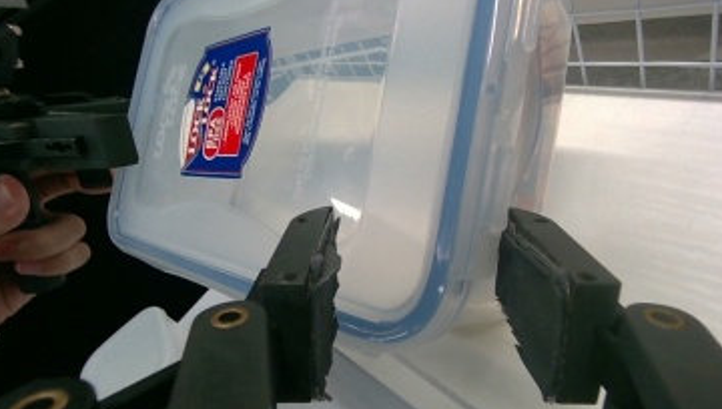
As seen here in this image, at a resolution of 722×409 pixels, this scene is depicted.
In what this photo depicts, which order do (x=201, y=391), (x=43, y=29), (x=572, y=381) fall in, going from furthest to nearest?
(x=43, y=29), (x=572, y=381), (x=201, y=391)

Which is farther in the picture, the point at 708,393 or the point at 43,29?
the point at 43,29

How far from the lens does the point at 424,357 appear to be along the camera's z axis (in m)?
0.357

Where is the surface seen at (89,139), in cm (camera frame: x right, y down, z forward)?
(-13.0, -3.1, 21.4)

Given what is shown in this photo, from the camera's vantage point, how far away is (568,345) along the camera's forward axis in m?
0.071

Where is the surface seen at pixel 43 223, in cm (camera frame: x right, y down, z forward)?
(-18.3, 1.1, 25.7)

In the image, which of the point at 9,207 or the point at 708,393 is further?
the point at 9,207

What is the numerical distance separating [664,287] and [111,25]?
3.748 feet

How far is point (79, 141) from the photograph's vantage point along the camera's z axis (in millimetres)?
214

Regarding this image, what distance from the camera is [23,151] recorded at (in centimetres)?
21.7

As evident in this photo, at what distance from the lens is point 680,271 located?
1.013ft

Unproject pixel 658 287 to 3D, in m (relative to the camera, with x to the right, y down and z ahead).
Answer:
(0.220, 0.061, 0.308)

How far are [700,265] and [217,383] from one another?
36.8cm

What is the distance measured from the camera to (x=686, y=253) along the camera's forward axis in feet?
1.033

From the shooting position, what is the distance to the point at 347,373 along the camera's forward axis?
1.310 ft

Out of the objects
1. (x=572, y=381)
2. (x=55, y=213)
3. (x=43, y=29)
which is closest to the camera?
(x=572, y=381)

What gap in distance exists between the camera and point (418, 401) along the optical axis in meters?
0.334

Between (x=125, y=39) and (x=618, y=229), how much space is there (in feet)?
3.577

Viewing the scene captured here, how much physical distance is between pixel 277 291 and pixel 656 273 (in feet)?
1.128

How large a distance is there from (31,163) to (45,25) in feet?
3.013

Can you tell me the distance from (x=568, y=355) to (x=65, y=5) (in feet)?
3.820

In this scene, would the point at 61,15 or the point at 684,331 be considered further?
the point at 61,15

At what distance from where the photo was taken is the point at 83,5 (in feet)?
3.139
